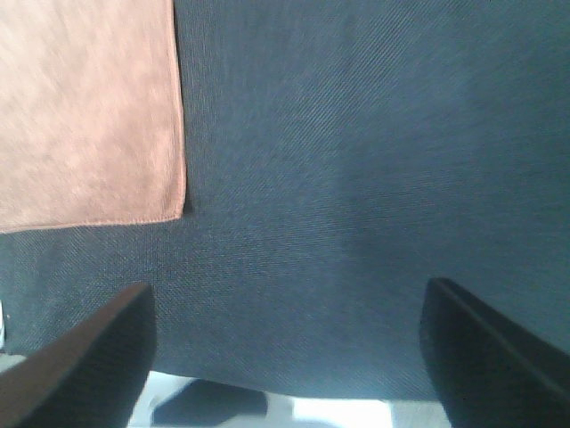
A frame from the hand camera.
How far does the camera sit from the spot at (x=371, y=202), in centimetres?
24.3 cm
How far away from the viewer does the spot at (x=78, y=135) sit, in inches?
11.5 in
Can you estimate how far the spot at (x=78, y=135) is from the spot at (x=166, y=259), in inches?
4.0 in
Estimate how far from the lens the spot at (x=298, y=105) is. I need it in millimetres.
255 mm
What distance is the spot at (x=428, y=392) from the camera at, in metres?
0.234 m
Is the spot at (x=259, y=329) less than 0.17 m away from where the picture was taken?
No
